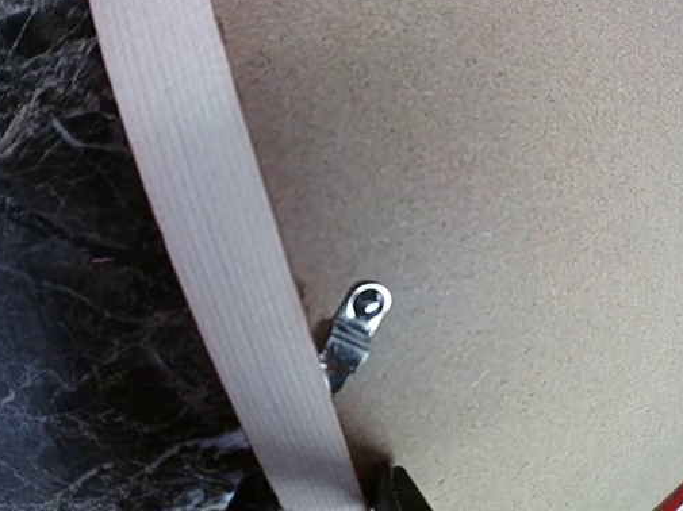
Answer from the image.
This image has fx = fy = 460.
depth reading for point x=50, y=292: 3 inches
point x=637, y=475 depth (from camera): 6 inches
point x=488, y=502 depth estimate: 5 inches
